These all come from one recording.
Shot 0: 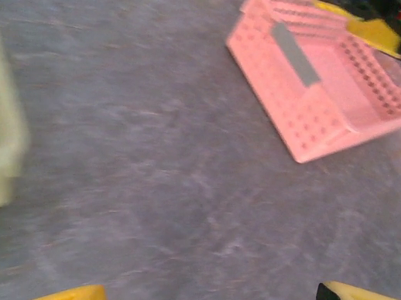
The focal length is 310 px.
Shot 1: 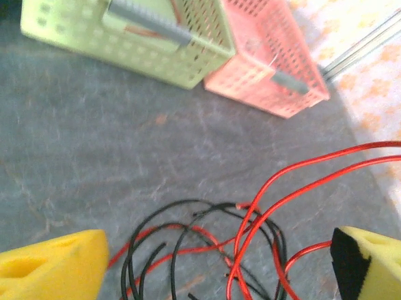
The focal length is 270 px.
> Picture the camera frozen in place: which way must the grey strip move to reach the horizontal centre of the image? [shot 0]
left
